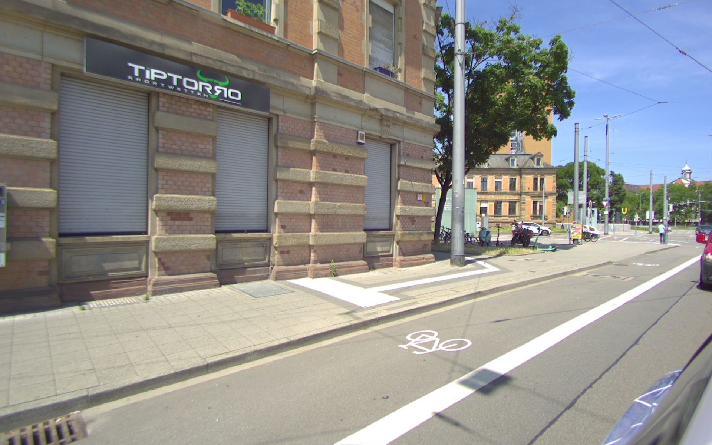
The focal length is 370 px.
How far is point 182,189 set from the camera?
6.43 metres

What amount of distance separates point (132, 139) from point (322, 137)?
3734 mm

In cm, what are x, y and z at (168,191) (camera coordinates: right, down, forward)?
(-314, -44, 633)

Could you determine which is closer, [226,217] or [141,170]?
[141,170]

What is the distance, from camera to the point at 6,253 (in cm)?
473

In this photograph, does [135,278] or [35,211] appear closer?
[35,211]

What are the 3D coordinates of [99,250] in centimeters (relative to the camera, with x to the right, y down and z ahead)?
(-393, 48, 574)

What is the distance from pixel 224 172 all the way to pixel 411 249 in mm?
5587

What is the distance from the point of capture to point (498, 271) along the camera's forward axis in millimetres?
9775

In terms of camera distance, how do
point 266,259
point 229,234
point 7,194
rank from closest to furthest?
point 7,194, point 229,234, point 266,259

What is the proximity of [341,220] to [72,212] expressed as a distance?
16.7 feet

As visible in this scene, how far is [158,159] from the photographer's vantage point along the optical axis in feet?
20.2

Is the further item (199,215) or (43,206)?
(199,215)

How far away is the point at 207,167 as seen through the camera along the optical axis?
6677 millimetres

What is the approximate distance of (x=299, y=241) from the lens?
8004mm

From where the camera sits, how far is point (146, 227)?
20.8 feet

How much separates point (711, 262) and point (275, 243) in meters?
9.62

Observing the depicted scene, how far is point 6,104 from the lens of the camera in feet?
16.2

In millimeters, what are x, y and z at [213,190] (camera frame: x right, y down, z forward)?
(-2588, -507, 6911)

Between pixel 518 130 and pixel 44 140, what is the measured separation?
16.9 m

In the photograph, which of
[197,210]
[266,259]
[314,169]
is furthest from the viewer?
[314,169]

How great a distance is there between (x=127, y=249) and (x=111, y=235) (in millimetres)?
312

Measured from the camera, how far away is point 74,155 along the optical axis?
223 inches
